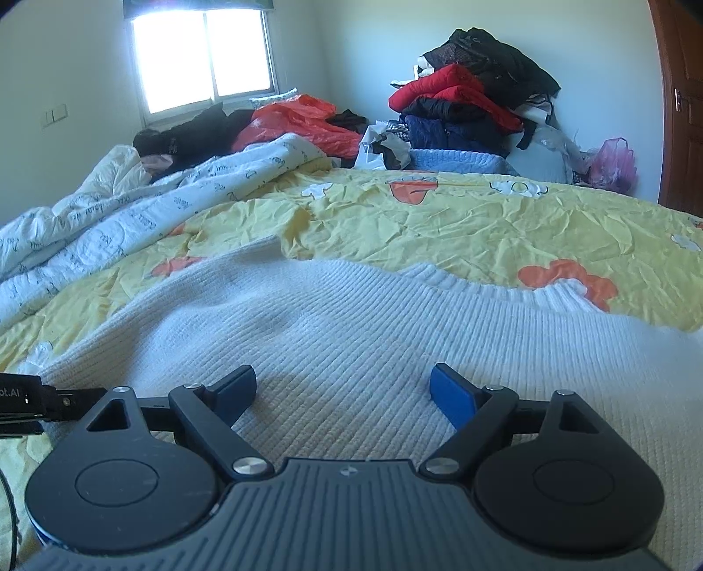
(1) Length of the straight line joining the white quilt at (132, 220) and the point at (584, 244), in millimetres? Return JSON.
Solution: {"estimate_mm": 656}
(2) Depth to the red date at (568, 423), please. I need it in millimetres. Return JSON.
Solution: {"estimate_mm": null}
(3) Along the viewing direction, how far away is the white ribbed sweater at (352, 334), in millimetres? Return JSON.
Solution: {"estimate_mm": 194}
